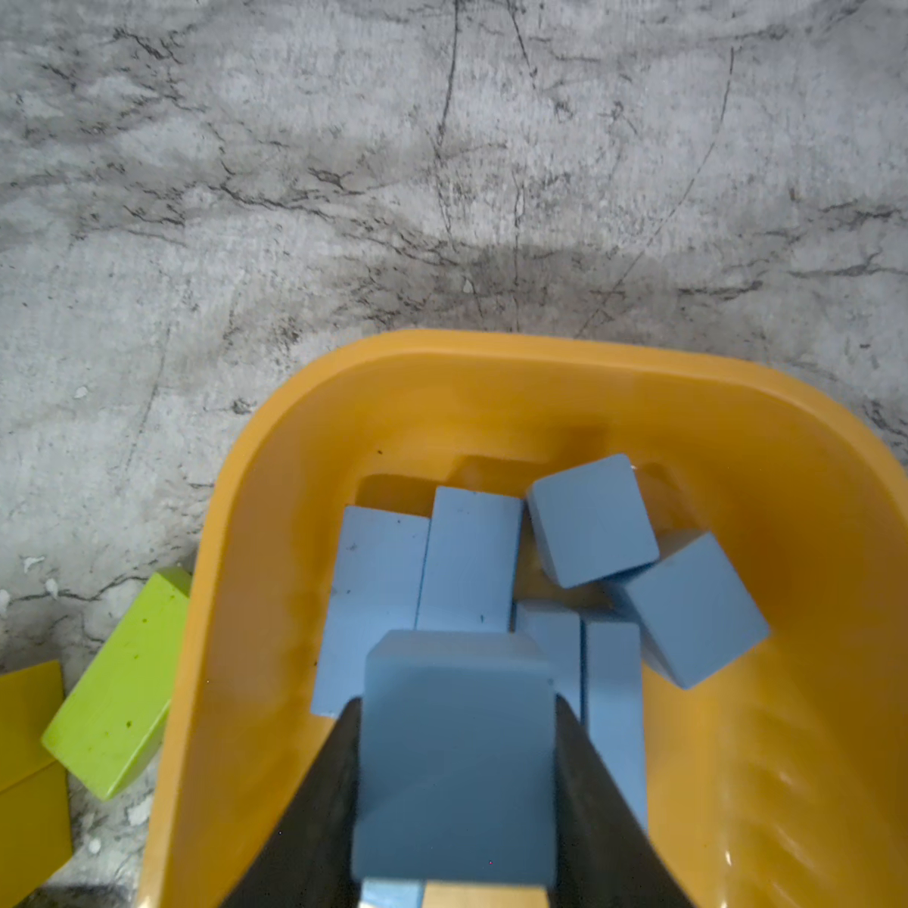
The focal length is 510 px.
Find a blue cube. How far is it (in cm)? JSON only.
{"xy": [473, 543], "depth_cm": 16.1}
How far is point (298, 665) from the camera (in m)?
0.161
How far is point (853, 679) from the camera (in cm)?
12.6
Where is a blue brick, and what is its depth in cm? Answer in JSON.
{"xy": [382, 540], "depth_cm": 16.4}
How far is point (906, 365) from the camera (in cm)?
18.4
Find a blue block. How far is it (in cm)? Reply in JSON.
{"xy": [458, 723], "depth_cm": 7.9}
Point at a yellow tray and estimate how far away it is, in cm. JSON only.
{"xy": [806, 783], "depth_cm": 13.9}
